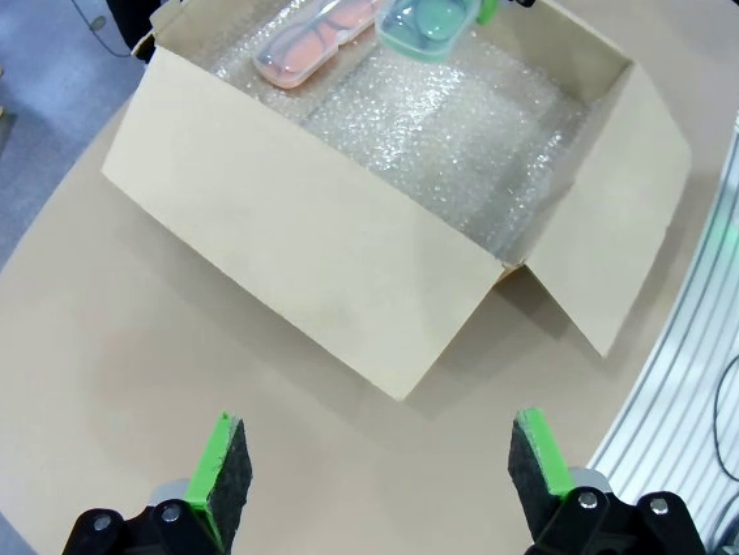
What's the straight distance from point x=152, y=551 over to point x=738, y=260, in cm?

That's roughly 81.2 cm.

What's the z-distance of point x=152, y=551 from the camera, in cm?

Roughly 8.1 cm.

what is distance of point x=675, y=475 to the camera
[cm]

Roughly 52.1 cm from the viewpoint.

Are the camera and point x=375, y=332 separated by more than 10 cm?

Yes

